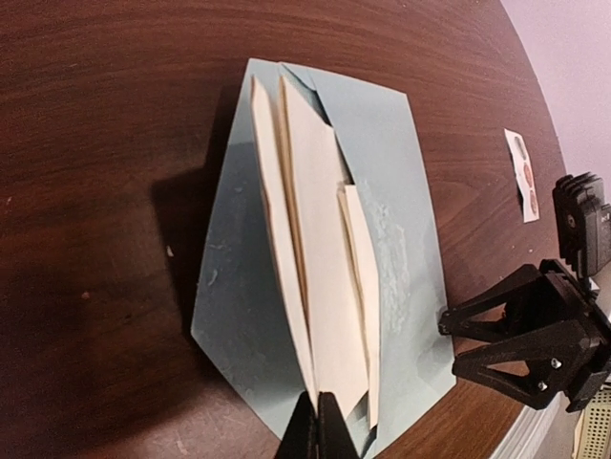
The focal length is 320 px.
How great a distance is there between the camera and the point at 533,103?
0.443 meters

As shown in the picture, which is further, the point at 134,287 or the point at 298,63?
the point at 298,63

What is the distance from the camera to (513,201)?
1.010 feet

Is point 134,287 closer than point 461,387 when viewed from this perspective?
Yes

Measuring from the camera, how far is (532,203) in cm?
34.2

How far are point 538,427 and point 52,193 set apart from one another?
1.854ft

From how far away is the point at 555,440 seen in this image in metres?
0.394

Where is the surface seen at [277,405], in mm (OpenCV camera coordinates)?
(-17, 78, 136)

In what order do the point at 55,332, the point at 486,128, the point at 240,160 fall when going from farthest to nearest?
the point at 486,128 → the point at 240,160 → the point at 55,332

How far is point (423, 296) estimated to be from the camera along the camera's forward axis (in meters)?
0.198

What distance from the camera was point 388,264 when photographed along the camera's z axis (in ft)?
0.597

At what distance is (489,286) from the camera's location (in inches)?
10.01

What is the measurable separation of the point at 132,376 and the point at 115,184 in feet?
0.251

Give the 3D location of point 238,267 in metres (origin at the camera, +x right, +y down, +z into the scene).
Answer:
(-0.033, 0.012, 0.136)

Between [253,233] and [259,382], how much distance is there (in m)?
0.067

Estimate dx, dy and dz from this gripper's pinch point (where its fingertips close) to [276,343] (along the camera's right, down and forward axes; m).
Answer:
(-0.018, -0.005, 0.048)

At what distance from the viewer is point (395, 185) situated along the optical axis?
0.640 feet

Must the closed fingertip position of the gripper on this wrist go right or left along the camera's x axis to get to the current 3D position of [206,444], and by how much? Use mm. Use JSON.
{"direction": "left", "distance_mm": 48}

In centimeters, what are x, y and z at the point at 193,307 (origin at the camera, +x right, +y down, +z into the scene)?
(-4.9, 2.8, 12.3)

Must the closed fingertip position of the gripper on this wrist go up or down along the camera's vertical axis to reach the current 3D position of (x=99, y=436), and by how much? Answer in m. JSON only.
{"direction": "down", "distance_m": 0.026}

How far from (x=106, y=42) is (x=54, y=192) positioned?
7.4cm

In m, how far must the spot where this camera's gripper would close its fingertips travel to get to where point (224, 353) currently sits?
0.052

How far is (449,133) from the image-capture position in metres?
0.244

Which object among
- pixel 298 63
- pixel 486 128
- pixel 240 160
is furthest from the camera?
pixel 486 128

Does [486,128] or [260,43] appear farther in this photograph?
[486,128]

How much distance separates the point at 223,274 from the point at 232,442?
77 millimetres

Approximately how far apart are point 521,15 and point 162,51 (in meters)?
0.802
